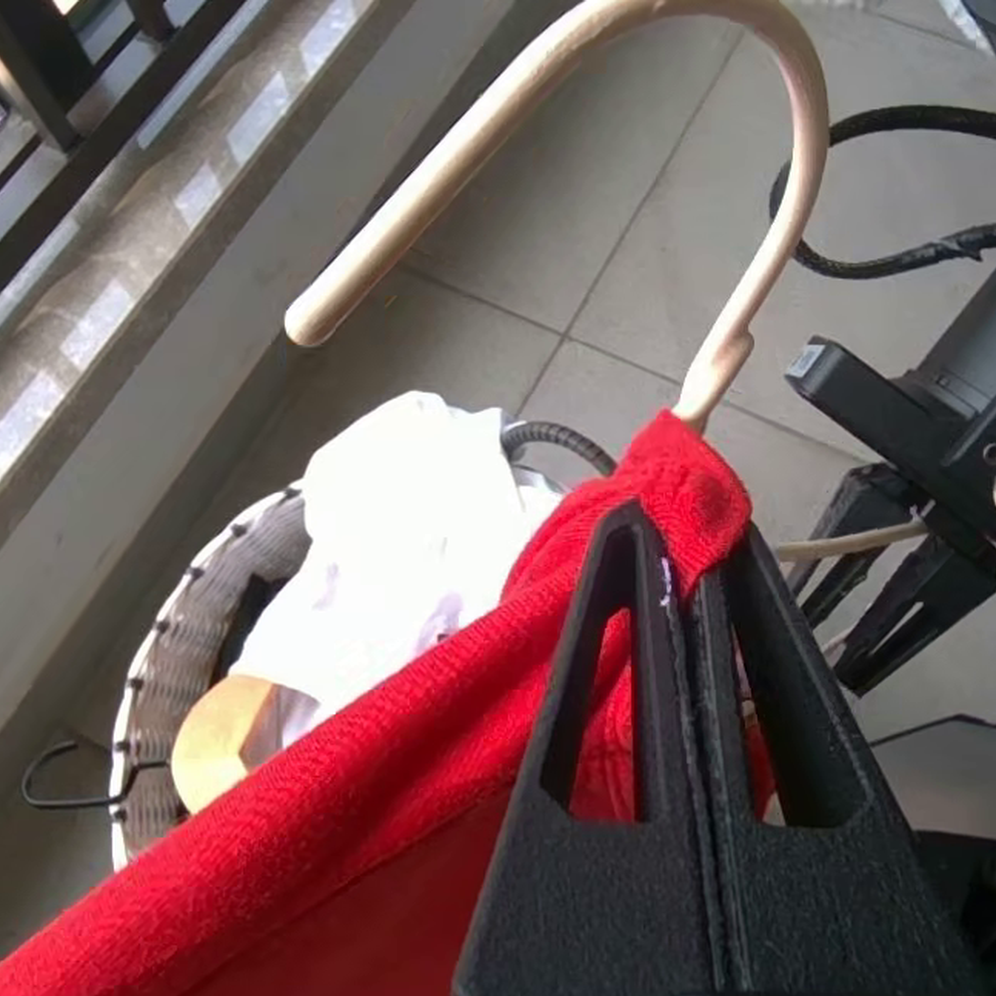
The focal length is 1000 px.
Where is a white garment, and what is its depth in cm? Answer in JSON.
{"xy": [421, 510], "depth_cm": 64.4}
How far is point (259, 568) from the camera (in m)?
0.691
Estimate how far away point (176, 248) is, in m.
0.826
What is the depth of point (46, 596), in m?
0.870
